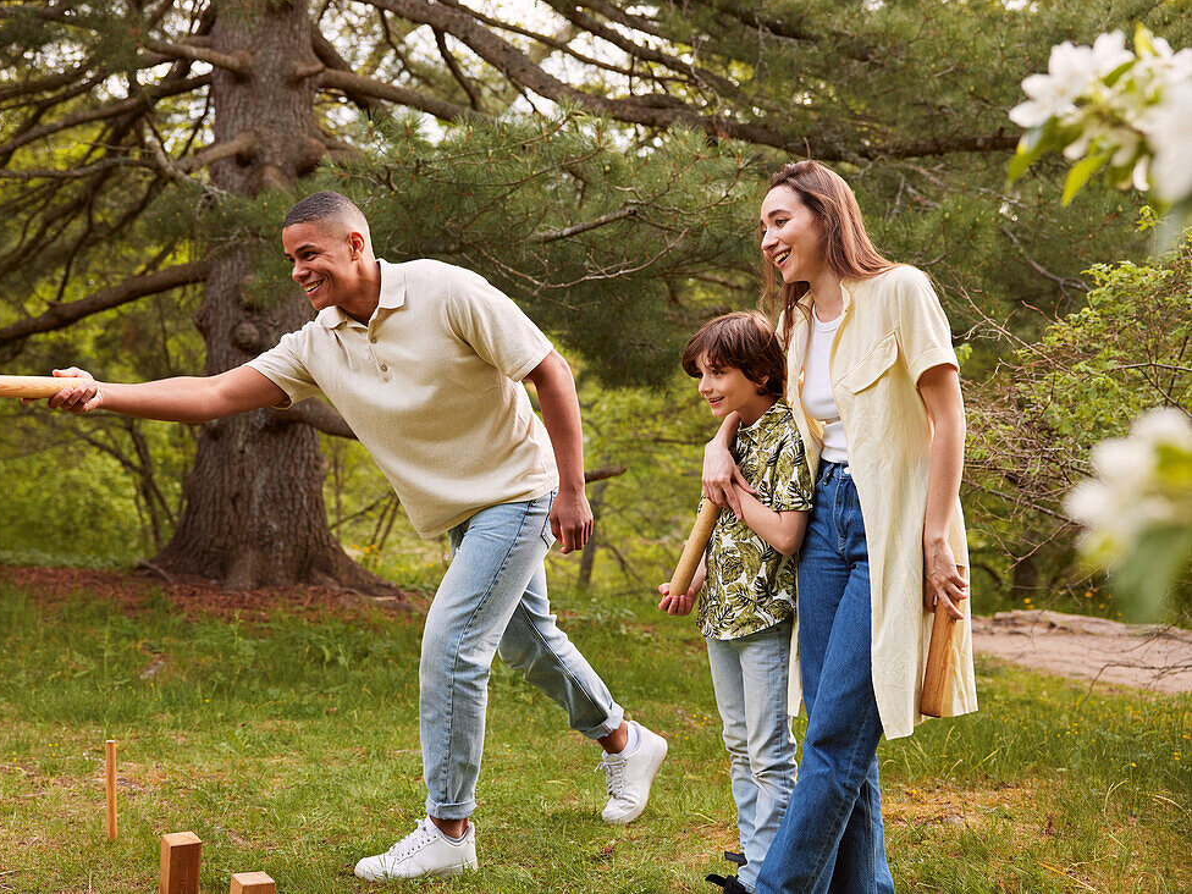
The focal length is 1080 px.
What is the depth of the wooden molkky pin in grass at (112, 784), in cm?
319.5
